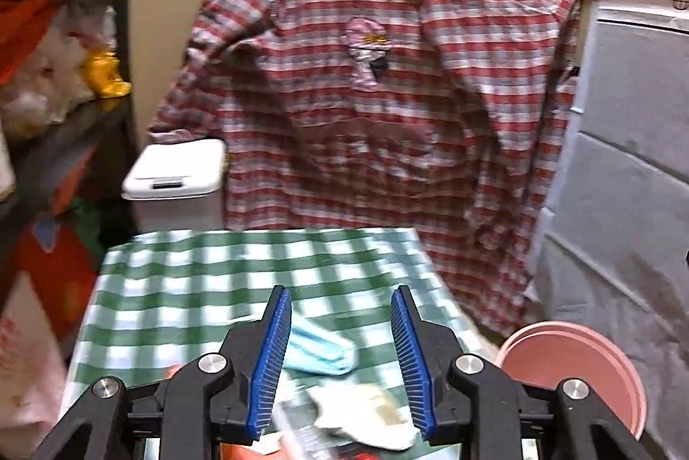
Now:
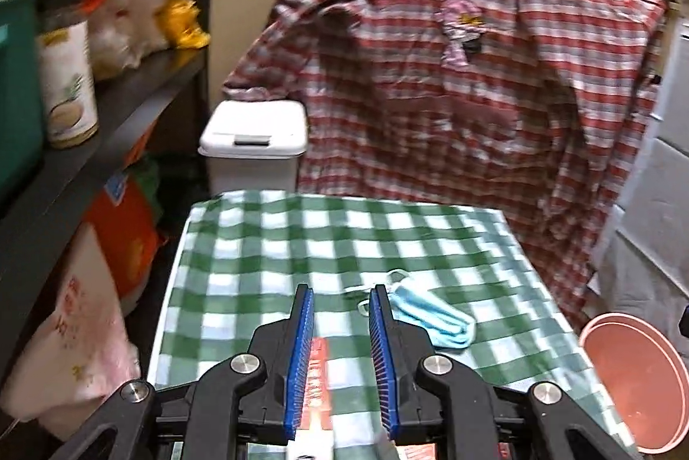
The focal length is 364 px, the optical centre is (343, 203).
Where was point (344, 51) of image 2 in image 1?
[256, 85]
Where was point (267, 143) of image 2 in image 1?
[180, 184]
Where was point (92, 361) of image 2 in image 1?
[30, 392]
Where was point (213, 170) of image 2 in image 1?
[140, 213]
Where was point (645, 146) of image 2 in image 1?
[568, 142]
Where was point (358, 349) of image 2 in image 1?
hidden
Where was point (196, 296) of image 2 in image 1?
[105, 331]
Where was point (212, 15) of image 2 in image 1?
[132, 63]
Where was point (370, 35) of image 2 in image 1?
[278, 67]
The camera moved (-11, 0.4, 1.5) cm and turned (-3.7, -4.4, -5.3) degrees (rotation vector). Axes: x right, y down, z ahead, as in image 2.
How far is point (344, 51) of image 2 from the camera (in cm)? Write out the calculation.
Same point in image 1: (256, 85)
Lens distortion: too large to triangulate
Depth by eye ≈ 73.8 cm
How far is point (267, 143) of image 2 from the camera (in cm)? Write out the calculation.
Same point in image 1: (180, 184)
Lens distortion: too large to triangulate
Depth by eye ≈ 61.8 cm
